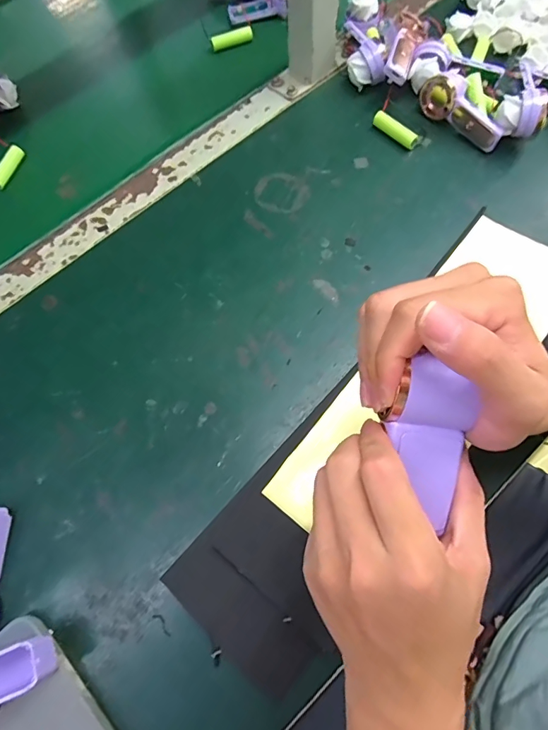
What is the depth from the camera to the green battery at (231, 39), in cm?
52.7
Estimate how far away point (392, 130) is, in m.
0.44
